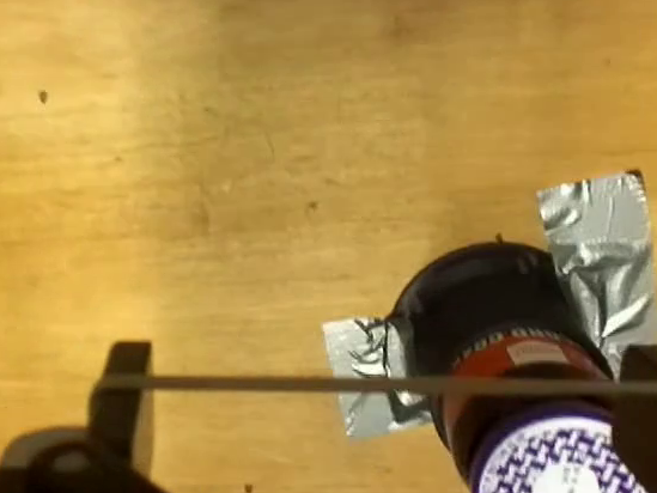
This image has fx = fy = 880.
Estimate, in the real 3D scene, the distance from the spot at 542,19 to the spot at 523,196. 0.084 m
How far is the spot at 523,196 from where the picture was taken? 0.442 m
Camera-to-spot at 516,278 range? 0.437 m
I'd like to know the distance between the spot at 571,251 and the spot at 388,312. 0.094 m
Camera distance of the spot at 571,251? 0.451 m
